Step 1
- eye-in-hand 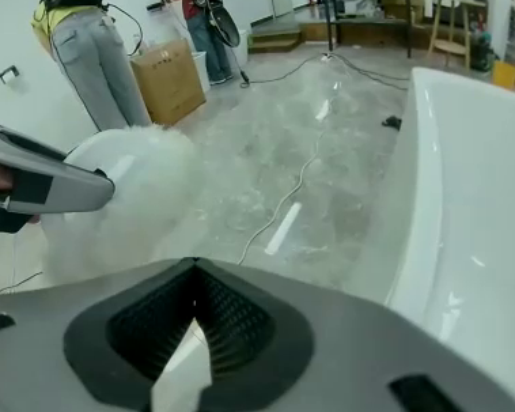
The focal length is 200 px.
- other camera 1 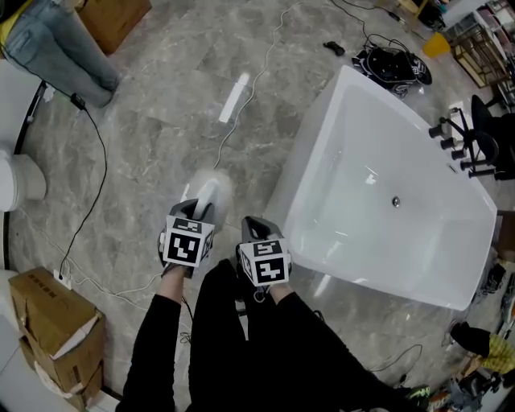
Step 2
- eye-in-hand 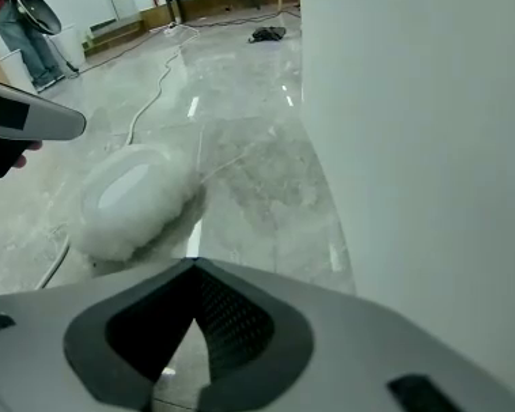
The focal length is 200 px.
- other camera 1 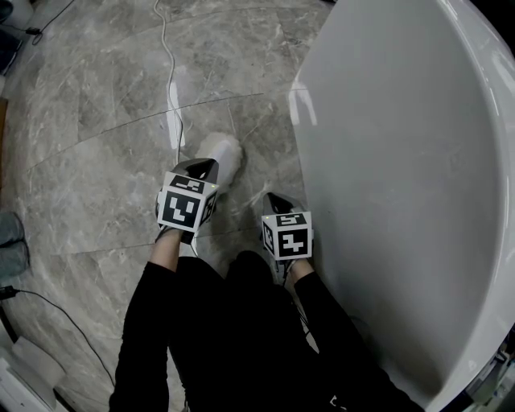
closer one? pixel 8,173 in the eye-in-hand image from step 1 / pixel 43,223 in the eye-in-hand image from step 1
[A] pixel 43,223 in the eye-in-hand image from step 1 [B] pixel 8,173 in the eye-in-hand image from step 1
B
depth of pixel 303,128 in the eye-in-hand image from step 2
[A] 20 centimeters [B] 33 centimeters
B
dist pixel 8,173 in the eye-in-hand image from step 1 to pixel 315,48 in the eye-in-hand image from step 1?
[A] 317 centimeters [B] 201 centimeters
A
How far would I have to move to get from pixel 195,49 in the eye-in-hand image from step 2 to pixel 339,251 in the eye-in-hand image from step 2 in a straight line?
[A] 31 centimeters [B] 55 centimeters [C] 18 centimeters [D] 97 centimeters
D
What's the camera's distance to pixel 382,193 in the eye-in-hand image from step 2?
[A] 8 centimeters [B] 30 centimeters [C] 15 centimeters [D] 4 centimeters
C
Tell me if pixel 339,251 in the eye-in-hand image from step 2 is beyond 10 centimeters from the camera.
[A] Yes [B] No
A
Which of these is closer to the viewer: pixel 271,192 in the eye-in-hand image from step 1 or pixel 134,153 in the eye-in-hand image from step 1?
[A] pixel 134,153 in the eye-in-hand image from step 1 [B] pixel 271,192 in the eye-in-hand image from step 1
A
